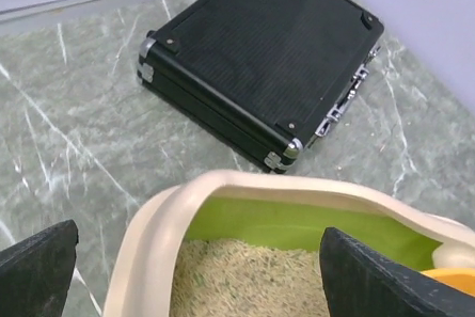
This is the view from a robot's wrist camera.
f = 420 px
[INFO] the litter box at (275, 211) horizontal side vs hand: Right
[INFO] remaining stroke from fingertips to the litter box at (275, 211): 5.0 inches
